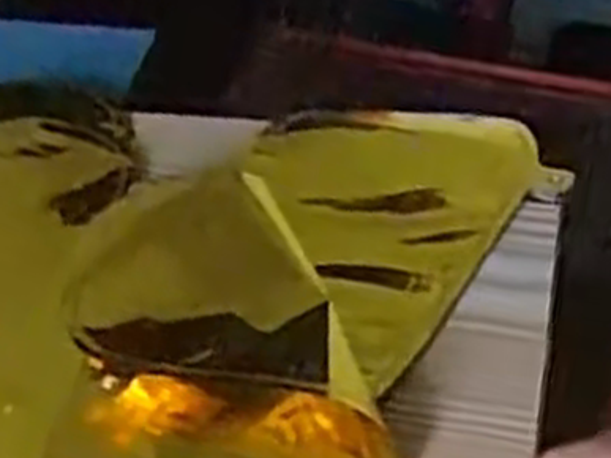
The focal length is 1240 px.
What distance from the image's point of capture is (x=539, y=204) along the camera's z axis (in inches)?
19.31

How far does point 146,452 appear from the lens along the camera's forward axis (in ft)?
1.30

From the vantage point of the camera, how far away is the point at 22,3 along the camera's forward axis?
1.876 feet

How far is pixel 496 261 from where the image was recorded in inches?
18.55
